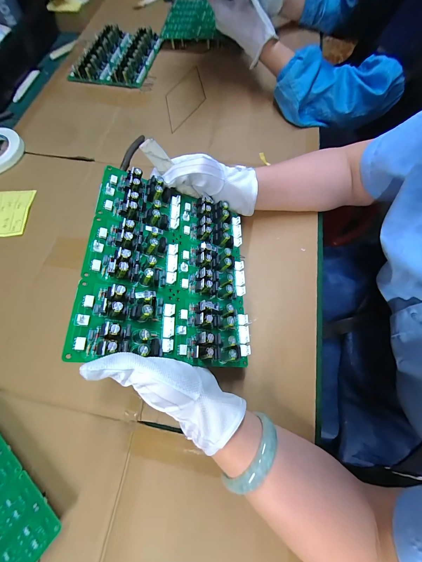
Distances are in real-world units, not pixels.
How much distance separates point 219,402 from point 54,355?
244mm

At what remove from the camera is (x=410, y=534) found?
18.3cm

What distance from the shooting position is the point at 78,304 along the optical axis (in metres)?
0.201

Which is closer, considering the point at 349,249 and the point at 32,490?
the point at 32,490

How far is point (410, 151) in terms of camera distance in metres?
0.270

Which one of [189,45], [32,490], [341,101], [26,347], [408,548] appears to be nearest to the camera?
[408,548]

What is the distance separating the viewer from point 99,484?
0.846 ft

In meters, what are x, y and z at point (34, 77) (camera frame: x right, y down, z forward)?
(-0.426, -0.491, 0.569)

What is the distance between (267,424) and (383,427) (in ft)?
0.875

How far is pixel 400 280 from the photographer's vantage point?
259 millimetres

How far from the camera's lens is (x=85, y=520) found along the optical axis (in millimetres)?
246

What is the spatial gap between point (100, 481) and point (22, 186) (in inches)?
18.85

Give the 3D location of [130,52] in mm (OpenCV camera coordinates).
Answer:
(-185, -526, 544)

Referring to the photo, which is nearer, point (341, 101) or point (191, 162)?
point (191, 162)

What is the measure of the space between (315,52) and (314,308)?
0.463m

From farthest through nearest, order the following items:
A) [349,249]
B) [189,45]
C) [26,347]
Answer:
[189,45]
[349,249]
[26,347]

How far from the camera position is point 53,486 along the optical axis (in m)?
0.256

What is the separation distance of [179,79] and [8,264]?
1.902 ft

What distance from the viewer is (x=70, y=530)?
242mm

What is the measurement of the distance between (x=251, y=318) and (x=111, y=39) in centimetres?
75.5

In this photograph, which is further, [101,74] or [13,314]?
[101,74]

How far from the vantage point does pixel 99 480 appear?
0.852ft

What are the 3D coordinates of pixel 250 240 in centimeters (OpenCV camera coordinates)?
(6.0, -6.3, 36.5)
